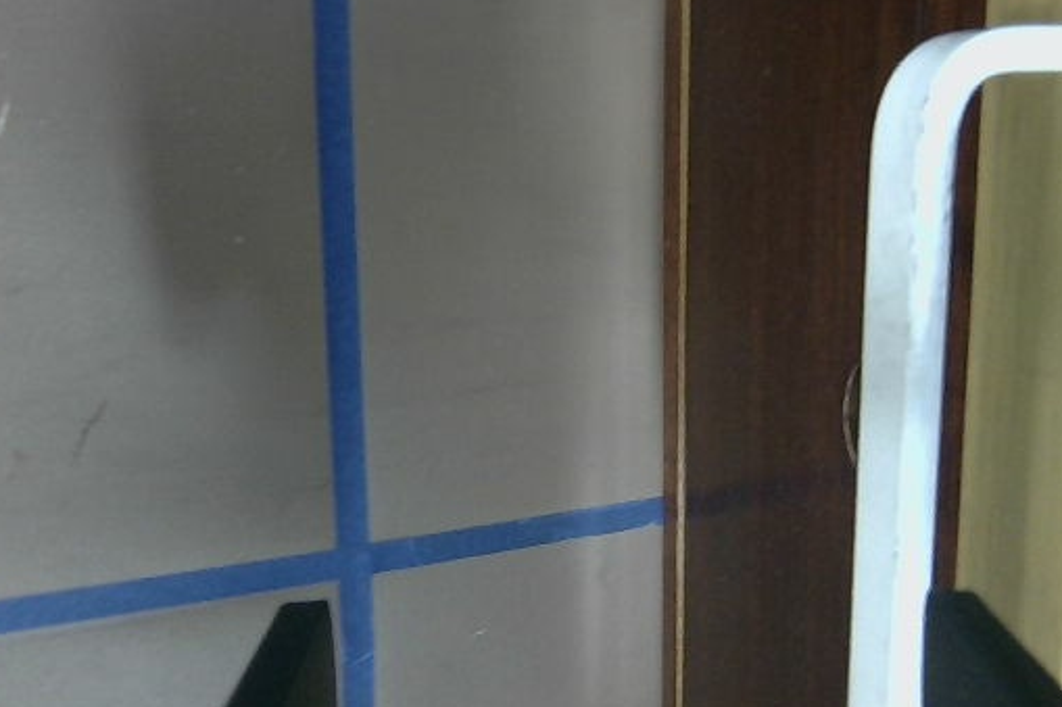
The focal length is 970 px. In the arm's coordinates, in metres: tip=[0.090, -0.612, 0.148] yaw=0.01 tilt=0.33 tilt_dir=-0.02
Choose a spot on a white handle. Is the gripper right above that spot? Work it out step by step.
White handle: pixel (908, 240)
Going straight down, the gripper lands at: (437, 407)
Gap right in the image ≈ 0.048 m
Gap up in the image ≈ 0.061 m
Image right, in the arm's axes = (cos(yaw), sin(yaw)) = (cos(0.01), sin(0.01)) = (1.000, 0.010)
Image up, in the arm's axes = (-sin(yaw), cos(yaw)) = (-0.010, 1.000)
Move = gap right × image right + gap up × image up = 0.048 × (1.000, 0.010) + 0.061 × (-0.010, 1.000) = (0.047, 0.061) m
Target = tip + move = (0.090, -0.612) + (0.047, 0.061) = (0.137, -0.551) m
Distance to move = √(0.047² + 0.061²) = 0.077 m
Lined up (within 0.02 m)? 0.077 ≥ 0.02, so no
